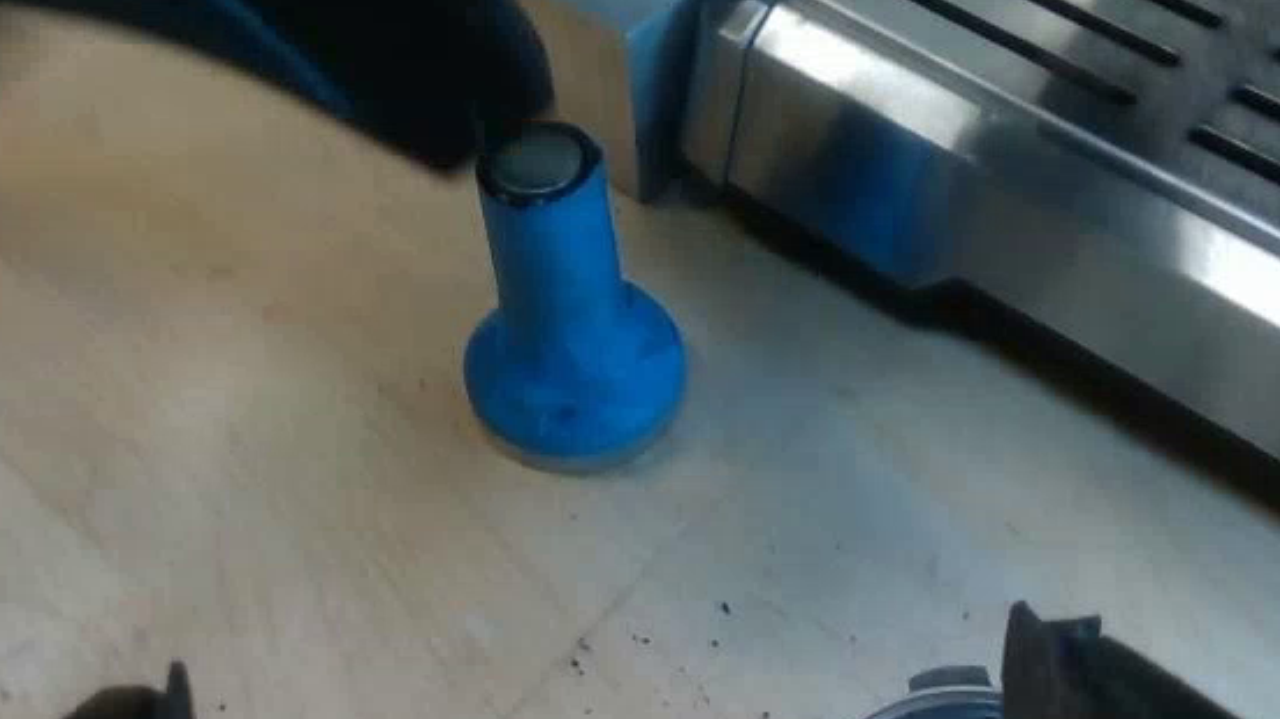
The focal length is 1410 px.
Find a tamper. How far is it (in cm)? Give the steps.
Pixel: (573, 314)
Edges: (575, 126), (575, 467)
Span in the image = 467 − 126 = 341 px
Actual span ≈ 7.5 cm
Distance from the camera = focal length × actual span / span in the image = 1410 × 7.5 / 341 = 31.0 cm
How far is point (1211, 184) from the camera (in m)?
0.275
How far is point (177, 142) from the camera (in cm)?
40.0
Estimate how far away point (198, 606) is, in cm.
30.8
